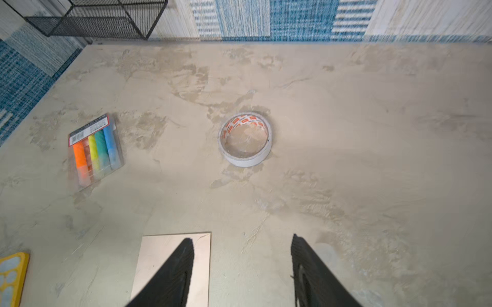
Query: After img = np.flipud(img), which side of the envelope located at 157,252 is the tape roll located at 245,139 on, left or right?
Result: right
Query: To find the envelope located at 157,252 in a copy of this photo rotated 180 degrees, should you look on the left or right?
Result: right
Query: If the photo is revealed on screen with an upward wipe, which of the envelope located at 157,252 or the tape roll located at 245,139 shows up first?
Result: the envelope
